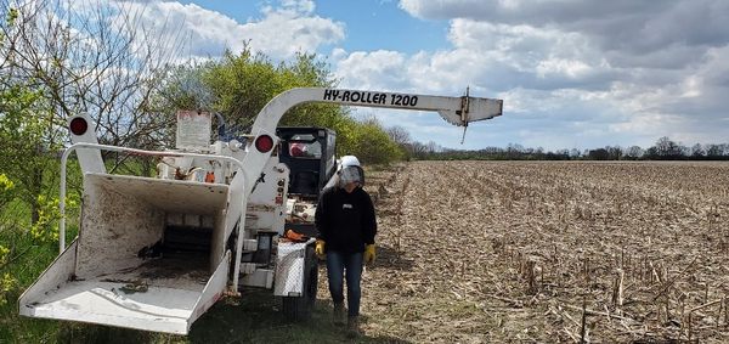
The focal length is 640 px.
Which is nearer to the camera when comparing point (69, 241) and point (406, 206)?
point (69, 241)

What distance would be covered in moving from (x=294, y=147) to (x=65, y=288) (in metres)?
6.64

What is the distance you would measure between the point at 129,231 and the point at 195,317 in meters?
1.94

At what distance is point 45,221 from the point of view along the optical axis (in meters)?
4.75

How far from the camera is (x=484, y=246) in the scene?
1231 centimetres

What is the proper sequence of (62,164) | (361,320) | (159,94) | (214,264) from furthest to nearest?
(159,94) > (361,320) > (214,264) > (62,164)

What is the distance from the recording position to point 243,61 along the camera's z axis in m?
17.2

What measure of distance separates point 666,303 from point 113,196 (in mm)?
5876

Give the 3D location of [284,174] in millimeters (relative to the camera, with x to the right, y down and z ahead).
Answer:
(-900, 27, 7254)

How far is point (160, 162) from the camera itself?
22.5ft

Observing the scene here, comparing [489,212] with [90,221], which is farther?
[489,212]

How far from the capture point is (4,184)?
175 inches

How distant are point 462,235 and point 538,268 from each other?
4.06 meters

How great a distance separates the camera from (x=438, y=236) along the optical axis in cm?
1364

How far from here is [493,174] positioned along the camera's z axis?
44.5m

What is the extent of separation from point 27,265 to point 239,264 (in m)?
2.56

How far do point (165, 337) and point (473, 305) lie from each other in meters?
3.75

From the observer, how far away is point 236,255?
5.61 m

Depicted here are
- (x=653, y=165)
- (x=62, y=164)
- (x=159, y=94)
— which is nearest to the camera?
(x=62, y=164)

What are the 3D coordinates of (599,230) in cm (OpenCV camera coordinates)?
(530, 131, 1445)

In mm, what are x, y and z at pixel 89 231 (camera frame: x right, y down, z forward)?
(-2431, 526, 5668)

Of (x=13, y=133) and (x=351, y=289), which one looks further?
(x=351, y=289)

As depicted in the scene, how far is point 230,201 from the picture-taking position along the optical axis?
553 cm
